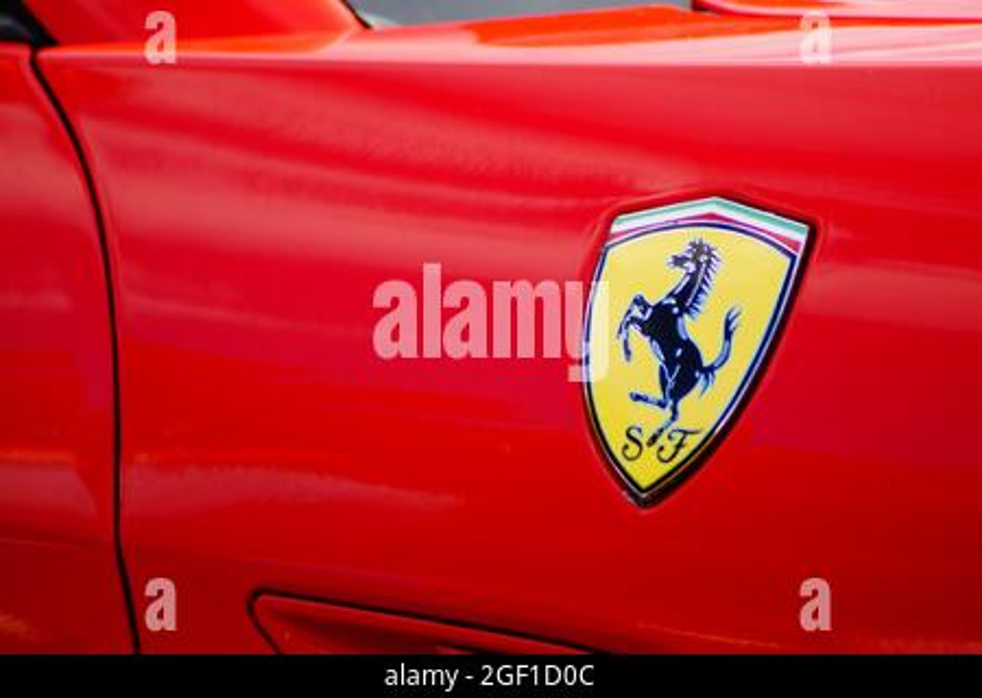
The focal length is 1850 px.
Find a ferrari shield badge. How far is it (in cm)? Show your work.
Position in the image: (681, 330)
Opposite edges: (623, 478), (734, 203)
Span in pixels = √((734 − 623)² + (478 − 203)²) = 297 px
Actual span ≈ 16.2 cm
Distance from the camera = focal length × actual span ÷ span in pixels = 1850 × 16.2 ÷ 297 = 100.9 cm
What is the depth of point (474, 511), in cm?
102.9
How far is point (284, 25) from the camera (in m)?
1.151
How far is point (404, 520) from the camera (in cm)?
103.7
